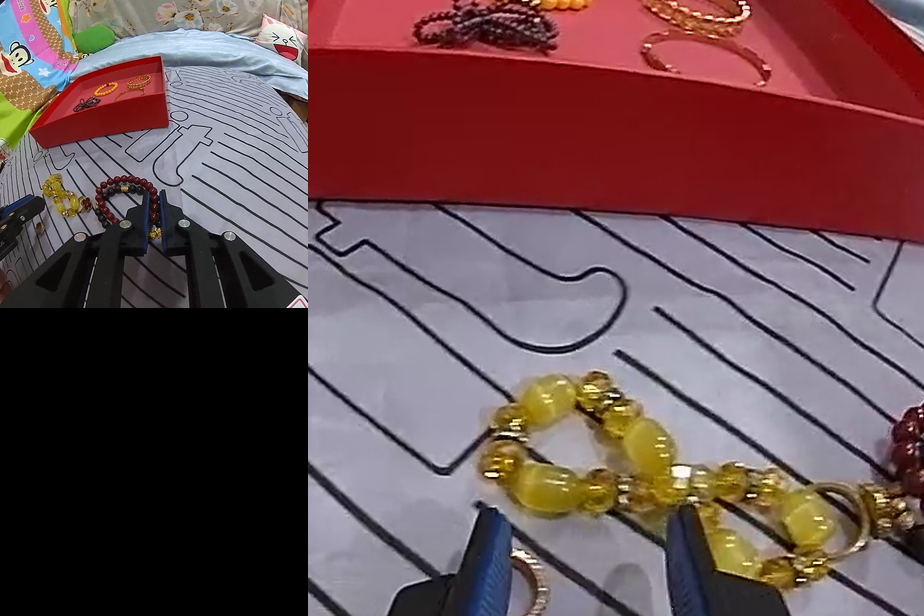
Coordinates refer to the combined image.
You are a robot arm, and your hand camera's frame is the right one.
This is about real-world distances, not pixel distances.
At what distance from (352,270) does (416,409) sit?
0.046 m

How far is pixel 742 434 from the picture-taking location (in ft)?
0.551

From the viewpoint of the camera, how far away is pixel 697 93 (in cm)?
17.8

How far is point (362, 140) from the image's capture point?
17.2cm

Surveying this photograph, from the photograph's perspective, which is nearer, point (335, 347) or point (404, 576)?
point (404, 576)

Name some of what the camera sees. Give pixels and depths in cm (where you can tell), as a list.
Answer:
- yellow bead bracelet (586, 453)
- red tray (643, 154): 19.2 cm
- dark bead string (485, 29)

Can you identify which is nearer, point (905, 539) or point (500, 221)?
point (905, 539)

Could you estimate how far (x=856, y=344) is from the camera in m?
0.199

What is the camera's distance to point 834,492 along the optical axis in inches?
6.31

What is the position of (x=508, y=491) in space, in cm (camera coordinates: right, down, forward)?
(-2.3, 3.9, 14.2)

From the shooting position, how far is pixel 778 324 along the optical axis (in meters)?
0.196

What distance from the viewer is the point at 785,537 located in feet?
0.494

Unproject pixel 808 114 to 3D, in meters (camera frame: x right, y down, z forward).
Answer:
(0.055, -0.056, 0.189)

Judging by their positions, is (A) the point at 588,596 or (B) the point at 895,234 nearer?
(A) the point at 588,596

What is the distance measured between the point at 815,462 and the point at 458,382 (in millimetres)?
90

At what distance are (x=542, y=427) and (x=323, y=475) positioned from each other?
0.164 ft

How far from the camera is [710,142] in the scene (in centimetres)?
19.2
